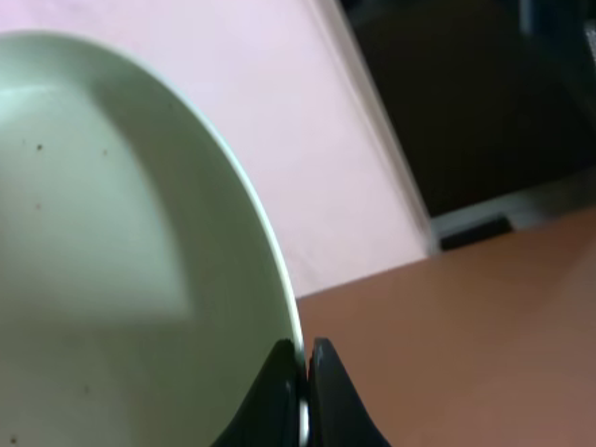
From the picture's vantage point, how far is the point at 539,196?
85.4 centimetres

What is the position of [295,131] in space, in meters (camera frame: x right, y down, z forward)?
(-0.004, -0.125, 0.594)

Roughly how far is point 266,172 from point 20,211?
50.8 cm

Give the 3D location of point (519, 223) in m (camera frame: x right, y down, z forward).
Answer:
(0.444, 0.000, 0.875)

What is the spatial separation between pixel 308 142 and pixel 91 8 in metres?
0.305

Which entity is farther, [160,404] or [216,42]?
[216,42]

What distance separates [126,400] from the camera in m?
0.150

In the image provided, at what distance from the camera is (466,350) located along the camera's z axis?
0.771 metres

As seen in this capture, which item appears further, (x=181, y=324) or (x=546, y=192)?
(x=546, y=192)

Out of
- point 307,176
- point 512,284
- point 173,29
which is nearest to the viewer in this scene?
point 173,29

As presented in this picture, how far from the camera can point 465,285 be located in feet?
2.741

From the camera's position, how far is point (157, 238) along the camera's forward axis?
14.5cm

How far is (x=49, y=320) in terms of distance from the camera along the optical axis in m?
0.155

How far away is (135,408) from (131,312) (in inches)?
1.30

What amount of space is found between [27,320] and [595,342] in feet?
2.616

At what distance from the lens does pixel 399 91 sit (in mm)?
625

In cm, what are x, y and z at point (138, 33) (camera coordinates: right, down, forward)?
(-16.7, -20.0, 45.4)

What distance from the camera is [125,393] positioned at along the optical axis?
0.151 meters

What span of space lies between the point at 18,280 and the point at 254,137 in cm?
46.2

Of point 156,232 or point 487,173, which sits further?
point 487,173

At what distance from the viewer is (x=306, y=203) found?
722 mm

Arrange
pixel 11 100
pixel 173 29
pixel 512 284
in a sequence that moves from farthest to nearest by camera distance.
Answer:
pixel 512 284, pixel 173 29, pixel 11 100

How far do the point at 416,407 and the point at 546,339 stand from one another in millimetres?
243
